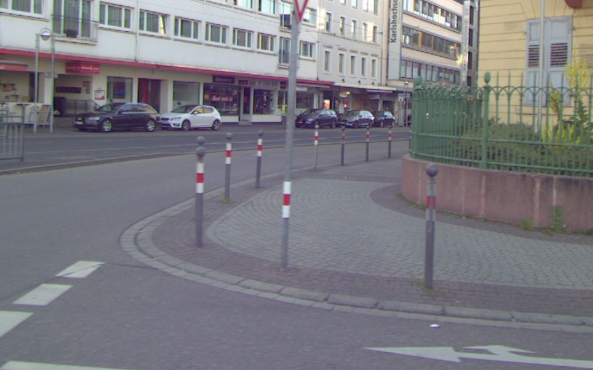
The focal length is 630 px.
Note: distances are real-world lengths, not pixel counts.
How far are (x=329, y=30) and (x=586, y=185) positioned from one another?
50218mm

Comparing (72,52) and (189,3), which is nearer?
(72,52)

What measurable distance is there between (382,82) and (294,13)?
58.4 m

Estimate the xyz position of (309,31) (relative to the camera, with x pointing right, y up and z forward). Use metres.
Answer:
(1.15, 12.74, 53.19)

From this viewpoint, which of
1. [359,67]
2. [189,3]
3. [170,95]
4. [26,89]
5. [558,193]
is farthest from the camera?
[359,67]

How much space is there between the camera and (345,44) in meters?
58.8

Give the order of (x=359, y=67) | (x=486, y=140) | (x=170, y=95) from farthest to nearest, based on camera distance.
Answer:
1. (x=359, y=67)
2. (x=170, y=95)
3. (x=486, y=140)

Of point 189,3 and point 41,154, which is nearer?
point 41,154

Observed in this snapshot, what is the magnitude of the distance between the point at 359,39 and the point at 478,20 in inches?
1829

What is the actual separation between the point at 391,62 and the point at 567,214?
59791mm

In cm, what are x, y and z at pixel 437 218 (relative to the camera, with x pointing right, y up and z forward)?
(173, -38, 784)

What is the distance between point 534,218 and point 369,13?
57655mm

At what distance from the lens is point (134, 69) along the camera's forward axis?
120 feet

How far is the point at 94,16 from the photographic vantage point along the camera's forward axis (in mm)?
33669

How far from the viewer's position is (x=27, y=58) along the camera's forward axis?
30510 millimetres

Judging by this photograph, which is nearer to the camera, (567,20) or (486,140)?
(486,140)

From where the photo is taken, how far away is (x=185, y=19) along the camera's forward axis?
4046cm

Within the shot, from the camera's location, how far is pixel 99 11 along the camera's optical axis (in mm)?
34526

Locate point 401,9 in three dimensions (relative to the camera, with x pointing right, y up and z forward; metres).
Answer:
(11.81, 19.00, 69.53)

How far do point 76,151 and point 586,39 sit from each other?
39.9ft

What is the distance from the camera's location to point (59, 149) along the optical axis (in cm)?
1583

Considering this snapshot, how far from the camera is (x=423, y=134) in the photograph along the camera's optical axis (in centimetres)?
934

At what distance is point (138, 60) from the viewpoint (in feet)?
114
